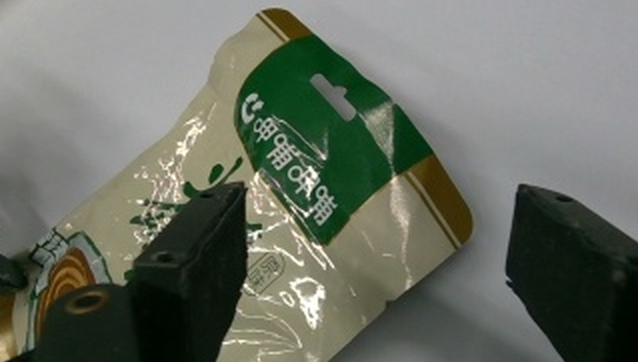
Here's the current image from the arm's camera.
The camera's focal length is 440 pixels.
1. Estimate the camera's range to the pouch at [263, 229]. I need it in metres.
Looks like 0.153 m.
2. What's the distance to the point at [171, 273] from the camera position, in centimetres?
The point at [171, 273] sits about 6.6 cm away.
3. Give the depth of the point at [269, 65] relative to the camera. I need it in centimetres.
I'd say 16.8 cm.
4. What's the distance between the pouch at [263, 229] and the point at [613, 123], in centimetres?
Looks like 12.3 cm.
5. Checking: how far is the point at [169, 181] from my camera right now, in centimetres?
It's about 17.6 cm away.
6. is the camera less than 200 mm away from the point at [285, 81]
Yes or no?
Yes.
